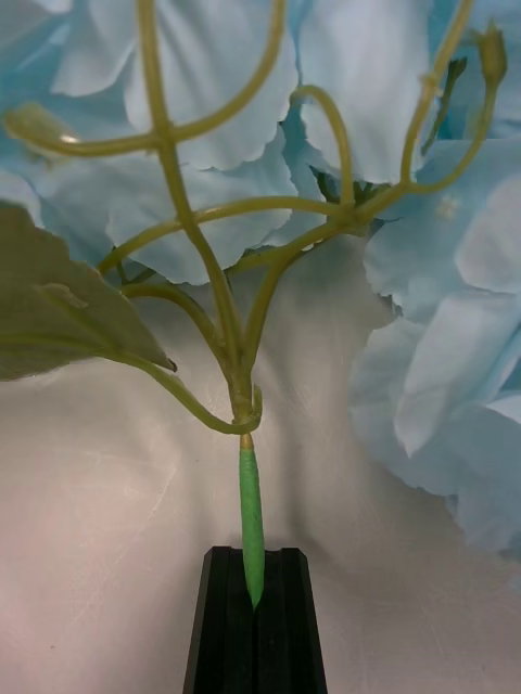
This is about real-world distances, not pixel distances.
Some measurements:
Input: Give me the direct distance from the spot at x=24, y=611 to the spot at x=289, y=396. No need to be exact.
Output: The distance separating the spot at x=24, y=611 and the spot at x=289, y=396 is roughly 84 mm.
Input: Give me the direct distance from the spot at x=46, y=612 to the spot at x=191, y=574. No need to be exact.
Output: The distance separating the spot at x=46, y=612 and the spot at x=191, y=574 is roughly 37 mm.
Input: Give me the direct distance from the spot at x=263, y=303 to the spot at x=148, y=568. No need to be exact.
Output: The distance separating the spot at x=263, y=303 and the spot at x=148, y=568 is roughly 73 mm.
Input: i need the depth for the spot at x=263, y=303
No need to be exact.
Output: The estimated depth of the spot at x=263, y=303 from the camera is 111 mm.
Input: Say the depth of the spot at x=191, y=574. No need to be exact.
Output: The spot at x=191, y=574 sits 105 mm from the camera.
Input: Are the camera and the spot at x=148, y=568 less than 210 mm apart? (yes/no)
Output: Yes.
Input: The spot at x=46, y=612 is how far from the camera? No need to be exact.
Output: The photo places the spot at x=46, y=612 at a depth of 103 mm.
